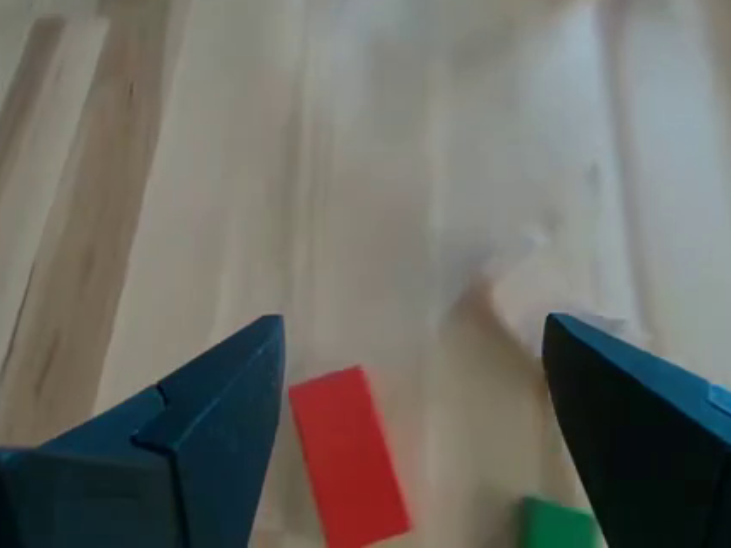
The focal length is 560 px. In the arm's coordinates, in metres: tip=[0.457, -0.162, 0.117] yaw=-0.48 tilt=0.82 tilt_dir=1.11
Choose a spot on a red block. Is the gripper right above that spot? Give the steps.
Red block: pixel (347, 456)
Going straight down, the gripper lands at: (400, 427)
Error right in the image ≈ -0.019 m
Error up in the image ≈ -0.012 m
Image right, in the arm's axes = (cos(yaw), sin(yaw)) = (cos(-0.48), sin(-0.48)) = (0.887, -0.462)
Image up, in the arm's axes = (-sin(yaw), cos(yaw)) = (0.462, 0.887)
Move = error right × image right + error up × image up = -0.019 × (0.887, -0.462) + (-0.012) × (0.462, 0.887) = (-0.022, -0.002) m
Target = tip + move = (0.457, -0.162) + (-0.022, -0.002) = (0.435, -0.164) m
Distance to move = √((-0.022)² + (-0.002)²) = 0.022 m
Lined up (within 0.02 m)? 0.022 ≥ 0.02, so no
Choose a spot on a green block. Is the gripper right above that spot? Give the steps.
Green block: pixel (555, 521)
Going straight down, the gripper lands at: (400, 427)
Error right in the image ≈ 0.054 m
Error up in the image ≈ -0.034 m
Image right, in the arm's axes = (cos(yaw), sin(yaw)) = (cos(-0.48), sin(-0.48)) = (0.887, -0.462)
Image up, in the arm's axes = (-sin(yaw), cos(yaw)) = (0.462, 0.887)
Move = error right × image right + error up × image up = 0.054 × (0.887, -0.462) + (-0.034) × (0.462, 0.887) = (0.032, -0.055) m
Target = tip + move = (0.457, -0.162) + (0.032, -0.055) = (0.489, -0.217) m
Distance to move = √(0.032² + (-0.055)²) = 0.064 m
Lined up (within 0.02 m)? 0.064 ≥ 0.02, so no
